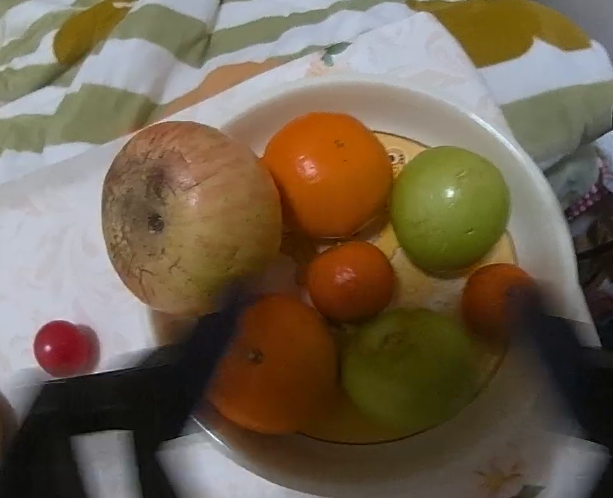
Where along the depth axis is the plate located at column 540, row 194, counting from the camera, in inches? 6.4
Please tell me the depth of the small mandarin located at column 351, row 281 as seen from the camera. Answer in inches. 6.1
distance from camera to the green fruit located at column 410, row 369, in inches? 5.0
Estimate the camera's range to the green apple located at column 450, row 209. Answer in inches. 5.8
